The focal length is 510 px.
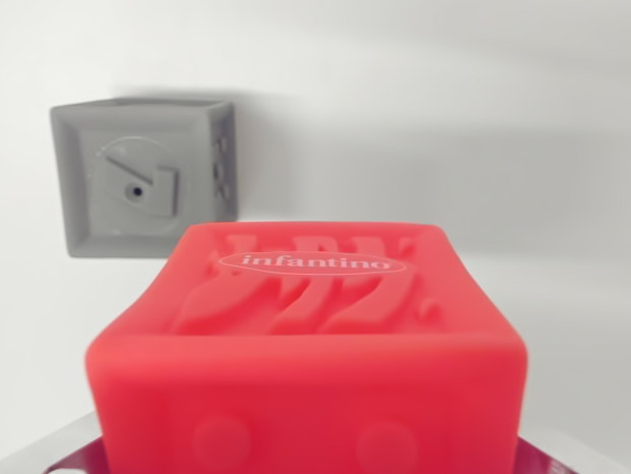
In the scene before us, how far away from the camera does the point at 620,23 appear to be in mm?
213

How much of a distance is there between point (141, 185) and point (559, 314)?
0.657ft

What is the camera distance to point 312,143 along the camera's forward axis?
9.08 inches

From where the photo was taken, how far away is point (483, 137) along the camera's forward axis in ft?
0.747

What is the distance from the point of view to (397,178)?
234 millimetres

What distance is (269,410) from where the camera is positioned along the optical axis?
69 mm

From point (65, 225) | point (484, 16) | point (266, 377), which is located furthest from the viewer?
point (484, 16)

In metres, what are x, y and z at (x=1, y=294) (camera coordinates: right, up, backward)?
(-0.153, -0.028, -0.255)

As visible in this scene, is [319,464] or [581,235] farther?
[581,235]

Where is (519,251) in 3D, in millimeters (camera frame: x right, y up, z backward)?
(96, -7, -242)

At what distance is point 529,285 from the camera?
0.247m

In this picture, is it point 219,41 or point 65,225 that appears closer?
point 65,225

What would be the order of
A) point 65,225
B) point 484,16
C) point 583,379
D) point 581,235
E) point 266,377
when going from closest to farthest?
1. point 266,377
2. point 65,225
3. point 484,16
4. point 581,235
5. point 583,379

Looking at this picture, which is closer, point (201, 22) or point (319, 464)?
point (319, 464)

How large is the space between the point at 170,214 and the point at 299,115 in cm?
7.5

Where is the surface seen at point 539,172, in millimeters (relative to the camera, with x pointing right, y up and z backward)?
(101, 29, -231)

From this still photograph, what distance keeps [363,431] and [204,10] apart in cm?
19.7

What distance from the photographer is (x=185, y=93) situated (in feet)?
0.742

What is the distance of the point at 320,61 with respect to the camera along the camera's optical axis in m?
0.221

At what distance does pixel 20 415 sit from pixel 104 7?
0.684 ft

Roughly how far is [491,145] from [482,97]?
0.022 meters

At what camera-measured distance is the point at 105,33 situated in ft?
0.723

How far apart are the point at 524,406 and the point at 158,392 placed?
0.804 ft
